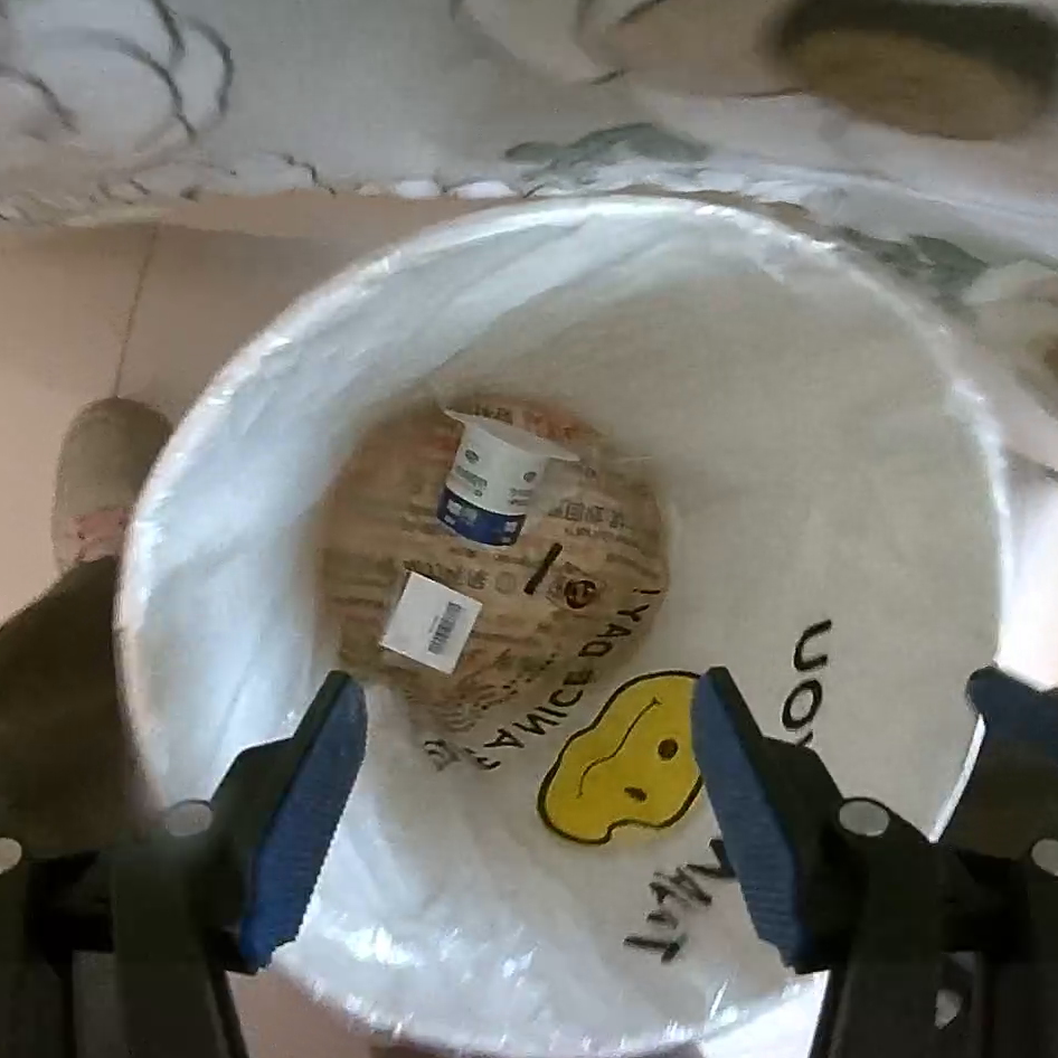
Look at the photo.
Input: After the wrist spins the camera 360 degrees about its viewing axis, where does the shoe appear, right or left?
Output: left
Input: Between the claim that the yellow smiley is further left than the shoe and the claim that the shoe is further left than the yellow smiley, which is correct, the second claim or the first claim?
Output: the second claim
